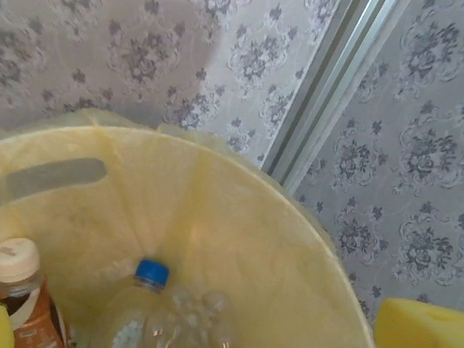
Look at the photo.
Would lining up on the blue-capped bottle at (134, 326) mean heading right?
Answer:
nope
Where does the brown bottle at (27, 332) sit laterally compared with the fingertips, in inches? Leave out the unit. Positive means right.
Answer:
-4.6
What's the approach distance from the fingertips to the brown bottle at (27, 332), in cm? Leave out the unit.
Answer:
12.2
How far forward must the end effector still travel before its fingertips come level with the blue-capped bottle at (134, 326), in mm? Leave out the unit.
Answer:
172
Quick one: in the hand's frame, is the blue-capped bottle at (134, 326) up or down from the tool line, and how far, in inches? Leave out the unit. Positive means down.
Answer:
7.4
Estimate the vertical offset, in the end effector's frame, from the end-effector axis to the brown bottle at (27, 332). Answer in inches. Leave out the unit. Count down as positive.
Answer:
5.5
